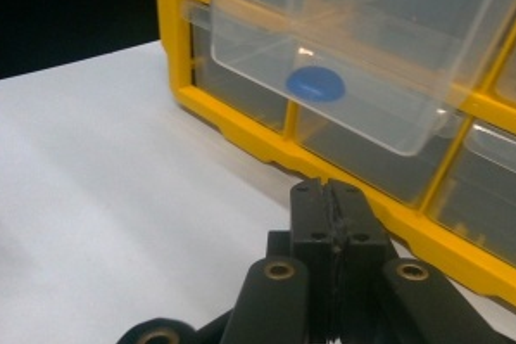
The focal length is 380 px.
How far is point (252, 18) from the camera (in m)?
0.167
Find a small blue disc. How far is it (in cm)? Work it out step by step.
Pixel: (314, 83)
Edge pixels: (315, 66), (315, 101)
Size in pixels = 101 - 66 = 35 px
Actual size ≈ 1.4 cm
Distance = focal length × actual size / size in pixels = 380 × 1.4 / 35 = 15.2 cm
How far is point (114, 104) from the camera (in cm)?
36.5
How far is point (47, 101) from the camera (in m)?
0.354
